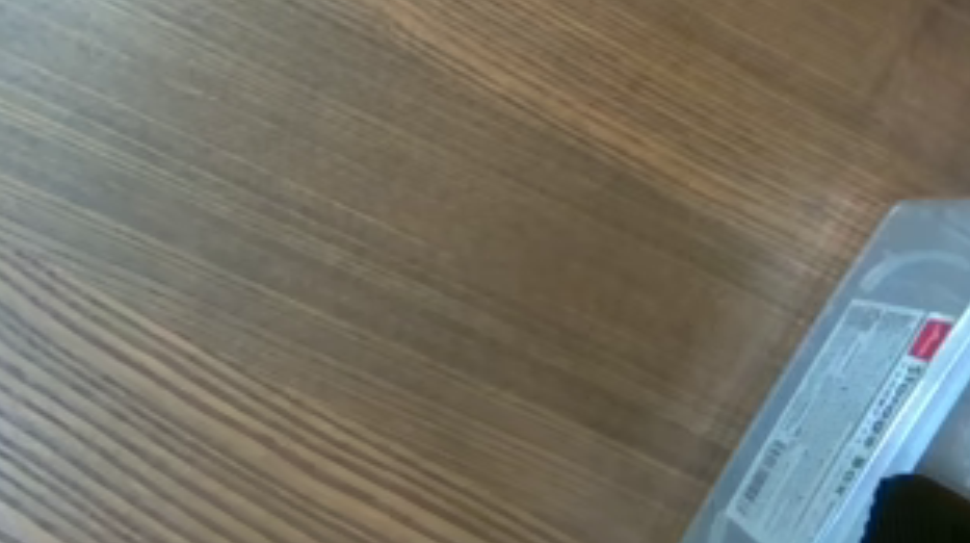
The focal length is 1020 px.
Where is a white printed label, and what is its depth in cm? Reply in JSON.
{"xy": [884, 338], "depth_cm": 29.3}
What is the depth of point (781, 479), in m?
0.30
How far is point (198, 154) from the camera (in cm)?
34.0
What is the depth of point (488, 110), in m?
0.34
